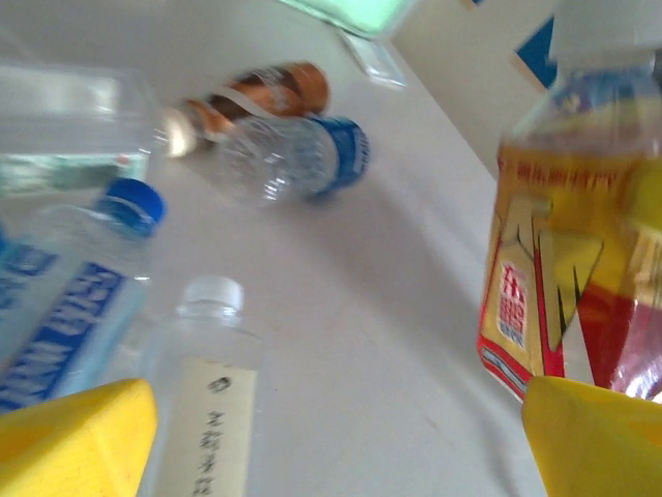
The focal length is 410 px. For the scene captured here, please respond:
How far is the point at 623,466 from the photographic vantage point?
0.207ft

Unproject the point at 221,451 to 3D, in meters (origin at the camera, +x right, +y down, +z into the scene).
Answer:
(-0.042, 0.078, 0.156)

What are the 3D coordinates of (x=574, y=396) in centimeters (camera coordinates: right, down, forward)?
(4.7, 2.9, 7.8)

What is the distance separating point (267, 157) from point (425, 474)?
239mm

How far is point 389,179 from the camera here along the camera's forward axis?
18.18 inches

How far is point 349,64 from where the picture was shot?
0.57m

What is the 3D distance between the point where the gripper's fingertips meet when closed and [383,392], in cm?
21.3

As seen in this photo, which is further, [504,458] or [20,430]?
[504,458]

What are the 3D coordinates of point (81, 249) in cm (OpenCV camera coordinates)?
(-10.4, 0.0, 16.8)

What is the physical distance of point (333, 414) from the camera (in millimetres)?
259

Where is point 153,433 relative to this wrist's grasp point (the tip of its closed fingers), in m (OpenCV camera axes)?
(-0.044, 0.009, 0.002)

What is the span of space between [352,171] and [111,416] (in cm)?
28.6

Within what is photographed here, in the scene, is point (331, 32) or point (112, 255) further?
point (331, 32)

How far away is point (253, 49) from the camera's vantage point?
1.461ft

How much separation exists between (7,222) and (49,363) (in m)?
0.11

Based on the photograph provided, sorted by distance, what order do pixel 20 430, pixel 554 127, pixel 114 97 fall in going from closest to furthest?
pixel 20 430
pixel 554 127
pixel 114 97

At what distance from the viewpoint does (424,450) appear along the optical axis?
0.28 m

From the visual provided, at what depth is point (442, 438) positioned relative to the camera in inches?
11.82

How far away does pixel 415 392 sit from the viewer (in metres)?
0.31

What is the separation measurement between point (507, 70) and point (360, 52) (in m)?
0.27

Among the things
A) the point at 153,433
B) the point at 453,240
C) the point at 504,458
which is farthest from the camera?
the point at 453,240

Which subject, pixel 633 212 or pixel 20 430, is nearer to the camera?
pixel 20 430

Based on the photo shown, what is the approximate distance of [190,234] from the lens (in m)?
0.27

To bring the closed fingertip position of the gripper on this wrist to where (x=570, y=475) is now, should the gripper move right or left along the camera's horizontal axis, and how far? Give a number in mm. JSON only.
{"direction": "right", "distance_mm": 44}

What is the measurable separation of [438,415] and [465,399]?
0.138ft

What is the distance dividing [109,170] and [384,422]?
0.23 metres

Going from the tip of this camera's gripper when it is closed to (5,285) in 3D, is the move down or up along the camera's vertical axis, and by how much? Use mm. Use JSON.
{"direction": "up", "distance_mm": 21}
